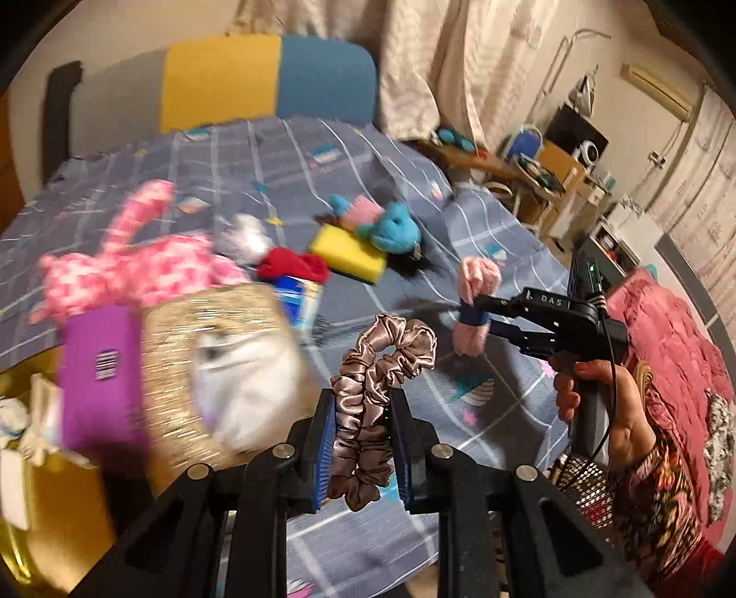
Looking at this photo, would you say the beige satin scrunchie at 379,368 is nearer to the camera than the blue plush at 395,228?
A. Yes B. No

A.

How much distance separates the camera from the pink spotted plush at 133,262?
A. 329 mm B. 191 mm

B.

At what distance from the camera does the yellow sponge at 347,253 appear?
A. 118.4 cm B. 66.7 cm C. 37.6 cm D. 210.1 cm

C.

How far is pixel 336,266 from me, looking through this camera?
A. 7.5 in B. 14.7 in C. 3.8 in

B.

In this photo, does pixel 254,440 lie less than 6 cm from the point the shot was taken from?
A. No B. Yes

A.

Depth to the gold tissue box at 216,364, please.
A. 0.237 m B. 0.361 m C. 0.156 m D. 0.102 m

C.

